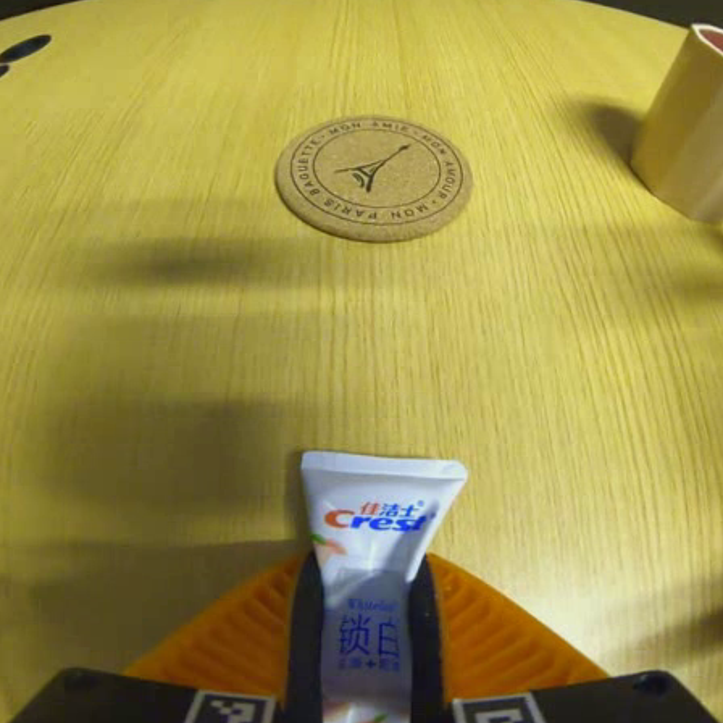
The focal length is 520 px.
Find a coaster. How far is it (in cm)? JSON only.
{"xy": [370, 176], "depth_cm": 22.3}
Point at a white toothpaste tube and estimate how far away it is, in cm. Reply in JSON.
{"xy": [378, 494], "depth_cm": 13.7}
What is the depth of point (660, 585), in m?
0.137
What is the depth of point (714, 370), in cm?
18.2
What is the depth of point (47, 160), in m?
0.221
